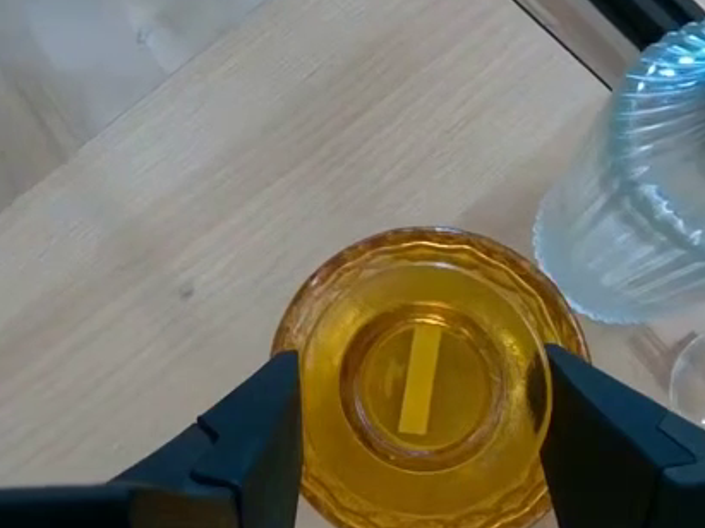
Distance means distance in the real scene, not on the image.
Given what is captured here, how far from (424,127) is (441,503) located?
14.1 centimetres

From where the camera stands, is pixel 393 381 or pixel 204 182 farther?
pixel 204 182

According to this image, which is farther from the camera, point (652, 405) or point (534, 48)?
point (534, 48)

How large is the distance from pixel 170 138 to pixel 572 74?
0.154m

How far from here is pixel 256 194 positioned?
21.0 cm

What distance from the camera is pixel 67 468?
19.9 centimetres

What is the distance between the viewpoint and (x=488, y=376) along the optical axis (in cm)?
10.7

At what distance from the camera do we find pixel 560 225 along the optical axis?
16.4cm

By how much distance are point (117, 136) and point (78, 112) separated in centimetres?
7.3

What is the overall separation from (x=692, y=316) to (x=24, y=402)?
267mm

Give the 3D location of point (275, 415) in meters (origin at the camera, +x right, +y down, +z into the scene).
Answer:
(-0.011, 0.021, 0.076)

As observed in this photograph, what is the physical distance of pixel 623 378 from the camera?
228 millimetres

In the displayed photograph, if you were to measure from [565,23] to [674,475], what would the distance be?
0.812 ft

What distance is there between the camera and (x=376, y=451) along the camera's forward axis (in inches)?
4.25

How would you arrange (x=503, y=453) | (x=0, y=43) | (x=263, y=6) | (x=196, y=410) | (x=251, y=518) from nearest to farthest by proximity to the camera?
(x=251, y=518) → (x=503, y=453) → (x=196, y=410) → (x=263, y=6) → (x=0, y=43)

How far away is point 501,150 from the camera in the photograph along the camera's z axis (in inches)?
7.97

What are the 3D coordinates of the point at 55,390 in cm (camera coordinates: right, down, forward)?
(-11.0, 4.7, 20.5)

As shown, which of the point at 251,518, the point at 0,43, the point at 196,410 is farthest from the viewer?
the point at 0,43

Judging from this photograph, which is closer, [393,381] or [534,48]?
[393,381]

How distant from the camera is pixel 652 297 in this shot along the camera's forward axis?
146mm

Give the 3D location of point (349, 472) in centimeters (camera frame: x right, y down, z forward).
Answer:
(-0.1, 4.0, 10.6)

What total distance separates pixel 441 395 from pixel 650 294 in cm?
7.3

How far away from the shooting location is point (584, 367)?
0.091m
